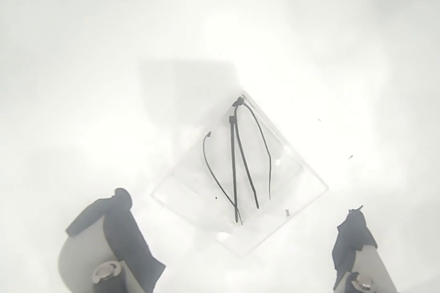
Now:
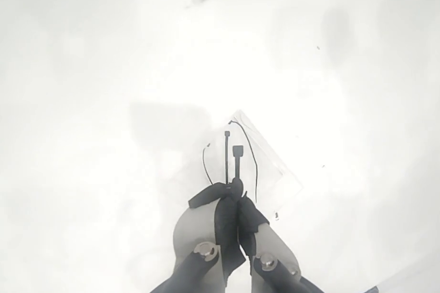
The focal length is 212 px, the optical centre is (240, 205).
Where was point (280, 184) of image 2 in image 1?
[297, 180]
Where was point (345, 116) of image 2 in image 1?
[388, 93]
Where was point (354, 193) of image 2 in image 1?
[389, 191]
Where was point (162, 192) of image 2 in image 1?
[159, 188]
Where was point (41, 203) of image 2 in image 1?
[31, 198]
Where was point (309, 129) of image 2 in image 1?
[337, 111]
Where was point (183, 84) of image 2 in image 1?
[174, 55]
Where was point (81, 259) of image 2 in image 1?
hidden
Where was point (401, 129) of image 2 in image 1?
out of view
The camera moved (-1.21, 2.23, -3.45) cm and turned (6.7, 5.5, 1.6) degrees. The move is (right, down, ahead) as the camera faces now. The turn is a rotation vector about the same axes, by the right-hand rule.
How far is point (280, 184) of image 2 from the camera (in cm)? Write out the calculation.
In image 1: (297, 180)
Lens distortion: small
Without the rotation = (297, 180) rotated by (-6.7, -5.5, -1.6) degrees = (275, 204)
Disparity in y = 204 - 184 = 20 px
Pixels from centre = 204 - 205 = -1 px
Depth = (focal length × move down - pixels from centre × move ahead) / disparity = (212 × 2.23 - (-1) × (-3.45)) / 20 = (472.76 - 3.45) / 20 = 469.31 / 20 = 23.5 cm
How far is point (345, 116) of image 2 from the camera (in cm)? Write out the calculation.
In image 1: (388, 93)
Lens distortion: small
Without the rotation = (388, 93) rotated by (-6.7, -5.5, -1.6) degrees = (351, 125)
Disparity in y = 125 - 116 = 9 px, too small to triangulate
Depth by eye ≈ 22.5 cm
